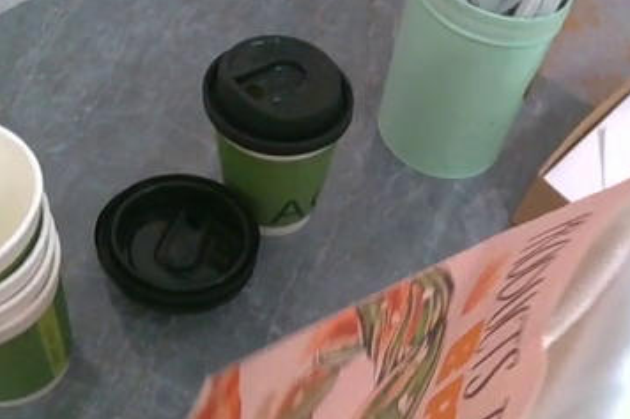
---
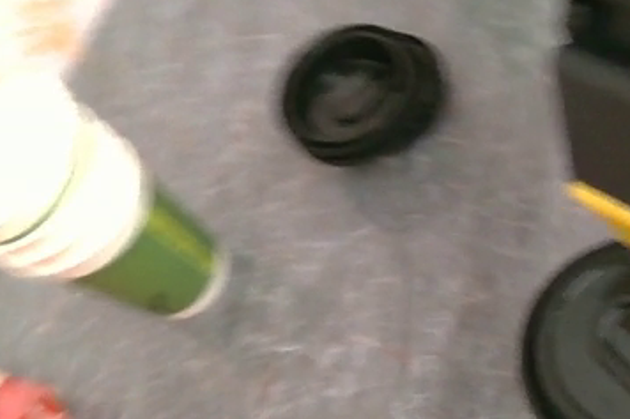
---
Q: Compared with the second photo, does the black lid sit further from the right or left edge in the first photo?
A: Right
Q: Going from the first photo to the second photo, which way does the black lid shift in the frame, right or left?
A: Right
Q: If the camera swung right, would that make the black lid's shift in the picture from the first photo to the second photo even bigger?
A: No
